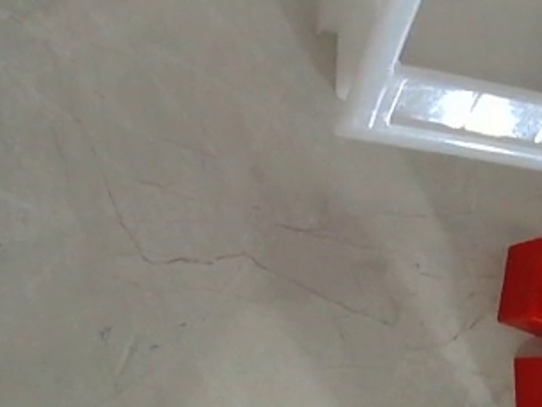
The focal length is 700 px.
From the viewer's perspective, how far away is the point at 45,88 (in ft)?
0.78

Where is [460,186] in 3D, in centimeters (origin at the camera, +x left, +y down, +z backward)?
(-7.6, -0.7, -28.4)

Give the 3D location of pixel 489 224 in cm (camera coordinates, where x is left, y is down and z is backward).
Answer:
(-8.8, 0.8, -28.4)

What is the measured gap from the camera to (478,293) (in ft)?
0.90

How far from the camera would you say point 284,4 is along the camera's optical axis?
0.912 feet

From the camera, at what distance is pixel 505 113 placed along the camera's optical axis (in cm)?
24.6

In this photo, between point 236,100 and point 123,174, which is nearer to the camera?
point 123,174

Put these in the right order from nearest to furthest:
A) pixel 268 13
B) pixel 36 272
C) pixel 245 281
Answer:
pixel 36 272
pixel 245 281
pixel 268 13

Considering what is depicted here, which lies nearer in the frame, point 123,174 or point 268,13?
point 123,174

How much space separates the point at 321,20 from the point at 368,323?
0.12 meters

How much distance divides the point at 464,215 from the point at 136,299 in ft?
0.44

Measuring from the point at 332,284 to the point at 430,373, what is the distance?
49 mm

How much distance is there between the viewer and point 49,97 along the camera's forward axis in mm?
238

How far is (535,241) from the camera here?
0.884 ft

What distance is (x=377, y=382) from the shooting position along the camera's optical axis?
25.2 cm

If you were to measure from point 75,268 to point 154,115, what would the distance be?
61 millimetres

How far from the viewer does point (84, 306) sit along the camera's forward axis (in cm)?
22.5

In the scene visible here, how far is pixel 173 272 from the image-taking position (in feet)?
0.78

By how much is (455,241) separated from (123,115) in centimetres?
13.6

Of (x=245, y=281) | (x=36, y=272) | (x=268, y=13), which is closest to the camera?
(x=36, y=272)

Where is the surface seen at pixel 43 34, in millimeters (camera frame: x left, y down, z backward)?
(80, -59, -243)

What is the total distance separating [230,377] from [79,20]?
136mm
